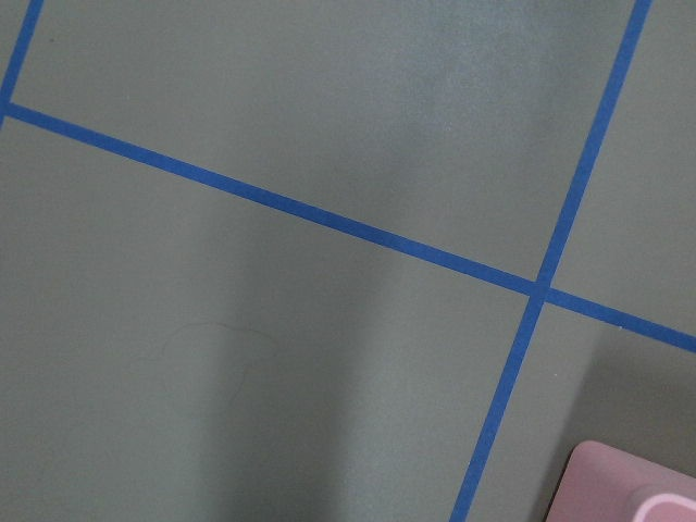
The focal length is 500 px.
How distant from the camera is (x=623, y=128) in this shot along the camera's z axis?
325mm

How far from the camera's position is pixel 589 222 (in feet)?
1.073

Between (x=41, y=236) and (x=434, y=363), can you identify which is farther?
(x=41, y=236)

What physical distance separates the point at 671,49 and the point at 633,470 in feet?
0.855

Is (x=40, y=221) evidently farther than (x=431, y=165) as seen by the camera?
Yes

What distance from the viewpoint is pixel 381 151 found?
0.338 metres

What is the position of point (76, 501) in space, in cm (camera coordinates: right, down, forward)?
(-19.3, 17.2, 35.5)

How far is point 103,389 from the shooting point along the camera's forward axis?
35.3 cm

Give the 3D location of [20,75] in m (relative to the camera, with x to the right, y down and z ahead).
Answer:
(-0.236, -0.132, 0.358)

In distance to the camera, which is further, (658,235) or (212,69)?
(212,69)

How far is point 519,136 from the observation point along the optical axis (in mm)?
330

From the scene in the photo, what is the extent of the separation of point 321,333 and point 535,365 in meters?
0.143

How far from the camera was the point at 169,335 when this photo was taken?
34.9 cm

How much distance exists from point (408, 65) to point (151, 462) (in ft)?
1.064

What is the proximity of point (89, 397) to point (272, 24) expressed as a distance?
28.9 cm

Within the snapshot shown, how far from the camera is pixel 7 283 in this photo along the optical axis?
0.358 metres

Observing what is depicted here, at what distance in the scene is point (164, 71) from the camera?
34.9cm

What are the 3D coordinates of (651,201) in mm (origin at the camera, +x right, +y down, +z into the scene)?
(195, -37, 324)

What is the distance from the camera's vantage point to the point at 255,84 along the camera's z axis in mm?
344

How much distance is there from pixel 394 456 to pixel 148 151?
268mm

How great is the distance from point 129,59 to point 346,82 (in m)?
0.153
